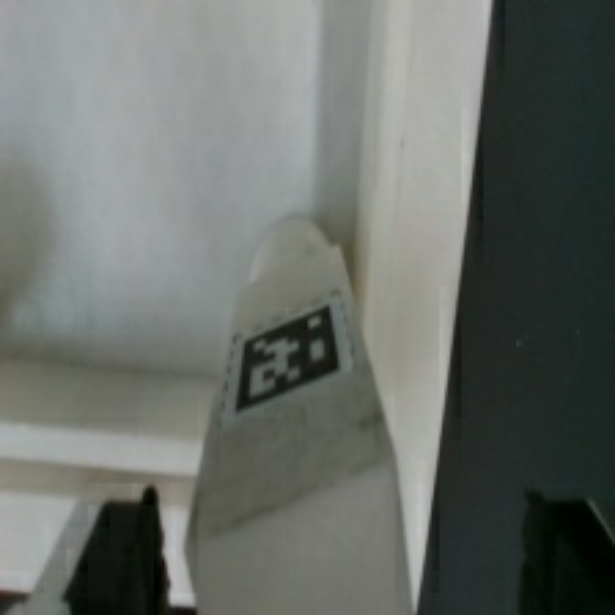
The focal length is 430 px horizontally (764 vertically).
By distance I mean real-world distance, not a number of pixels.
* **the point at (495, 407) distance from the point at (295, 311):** 10.2 cm.
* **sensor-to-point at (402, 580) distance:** 6.4 cm.
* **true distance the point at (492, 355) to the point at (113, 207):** 13.6 cm.
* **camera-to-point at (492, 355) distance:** 16.2 cm.
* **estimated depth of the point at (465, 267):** 15.5 cm.
